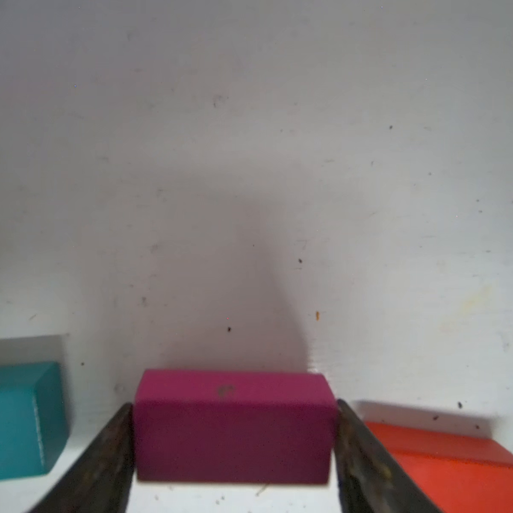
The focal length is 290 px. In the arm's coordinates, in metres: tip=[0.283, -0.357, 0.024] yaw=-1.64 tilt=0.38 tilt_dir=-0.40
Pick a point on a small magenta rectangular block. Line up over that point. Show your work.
Small magenta rectangular block: at (232, 445)
Where the gripper would land: (230, 414)
Error right in the image: about -0.001 m
Error up in the image: about 0.000 m
Image right, in the arm's axes = (cos(yaw), sin(yaw)) = (cos(-1.64), sin(-1.64)) = (-0.069, -0.998)
Image up, in the arm's axes = (-sin(yaw), cos(yaw)) = (0.998, -0.069)
Move = error right * image right + error up * image up = -0.001 * (-0.069, -0.998) + 0.000 * (0.998, -0.069) = (0.000, 0.001) m
New position = tip + move = (0.283, -0.357) + (0.000, 0.001) = (0.283, -0.356) m
Length of the move = sqrt(0.000^2 + 0.001^2) = 0.001 m
Lined up before the move (within 0.02 m)? 0.001 < 0.02, so yes
